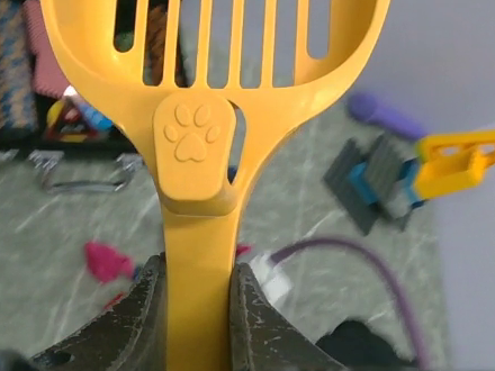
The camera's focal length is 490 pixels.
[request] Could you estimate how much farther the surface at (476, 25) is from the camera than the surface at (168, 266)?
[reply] Roughly 60.6cm
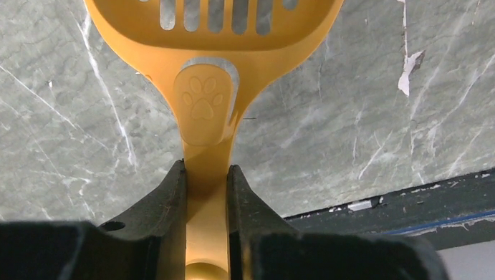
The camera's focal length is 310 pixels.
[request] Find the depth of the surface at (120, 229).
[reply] Roughly 7.0cm
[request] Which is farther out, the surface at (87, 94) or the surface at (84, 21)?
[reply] The surface at (87, 94)
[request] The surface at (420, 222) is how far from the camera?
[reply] Roughly 31.0cm
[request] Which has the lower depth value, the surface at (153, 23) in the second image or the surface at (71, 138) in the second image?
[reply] The surface at (153, 23) in the second image
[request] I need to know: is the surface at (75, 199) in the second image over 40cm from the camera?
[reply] Nope
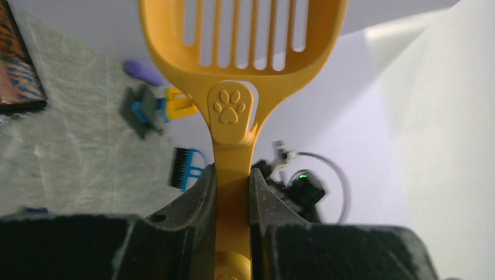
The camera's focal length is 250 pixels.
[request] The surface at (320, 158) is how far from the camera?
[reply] Roughly 101.3cm
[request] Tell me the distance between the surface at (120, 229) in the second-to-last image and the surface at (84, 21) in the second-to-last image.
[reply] Roughly 13.2cm
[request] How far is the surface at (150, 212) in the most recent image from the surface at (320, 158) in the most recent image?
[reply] Roughly 65.4cm
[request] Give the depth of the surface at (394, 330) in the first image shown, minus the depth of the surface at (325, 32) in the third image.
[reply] 69.3cm
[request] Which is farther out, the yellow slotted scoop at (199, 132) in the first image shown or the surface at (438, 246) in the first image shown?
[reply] The surface at (438, 246) in the first image shown
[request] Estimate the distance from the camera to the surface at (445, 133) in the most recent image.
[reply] Roughly 99.7cm
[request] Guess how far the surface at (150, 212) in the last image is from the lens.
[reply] Roughly 76.3cm
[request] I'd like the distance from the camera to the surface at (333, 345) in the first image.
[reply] Roughly 30.3cm
